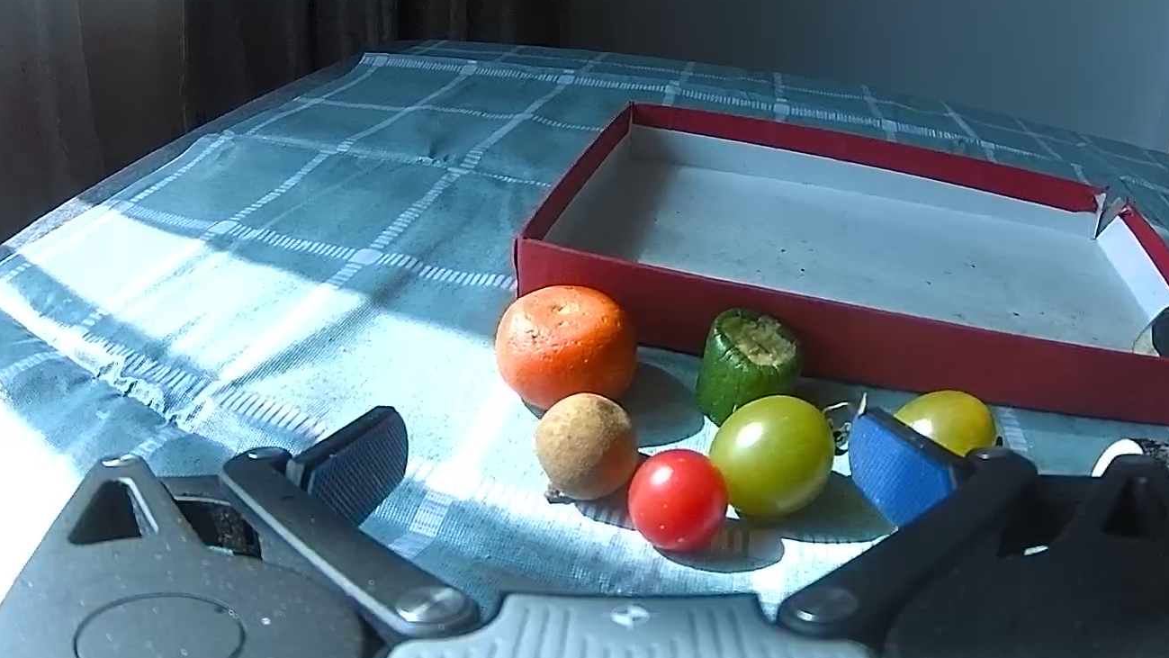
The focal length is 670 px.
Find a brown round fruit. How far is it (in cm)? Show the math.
Pixel: (586, 444)
Opposite edges: (568, 397), (605, 496)
Size in pixels = sqrt((605 - 568)**2 + (496 - 397)**2) = 106 px
True size ~ 2.9 cm
Depth = focal length * true size / size in pixels = 670 * 2.9 / 106 = 18.3 cm
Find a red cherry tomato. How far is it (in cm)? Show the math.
Pixel: (678, 498)
Opposite edges: (626, 502), (727, 502)
Size in pixels = 727 - 626 = 101 px
True size ~ 2.5 cm
Depth = focal length * true size / size in pixels = 670 * 2.5 / 101 = 16.6 cm
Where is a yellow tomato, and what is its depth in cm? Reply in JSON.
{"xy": [948, 421], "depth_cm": 17.4}
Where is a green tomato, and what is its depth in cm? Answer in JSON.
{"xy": [773, 453], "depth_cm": 16.6}
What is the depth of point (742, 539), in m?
0.167
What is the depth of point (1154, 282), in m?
0.288
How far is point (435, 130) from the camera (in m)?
0.431
